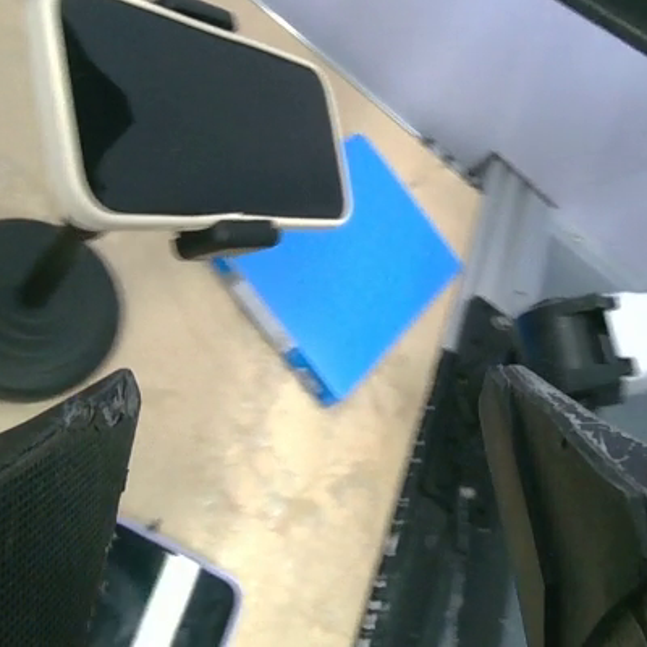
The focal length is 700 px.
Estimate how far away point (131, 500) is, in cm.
40.1
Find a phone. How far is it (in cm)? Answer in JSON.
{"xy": [190, 122], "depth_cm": 23.6}
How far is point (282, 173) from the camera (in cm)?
27.4
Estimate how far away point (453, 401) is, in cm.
57.0
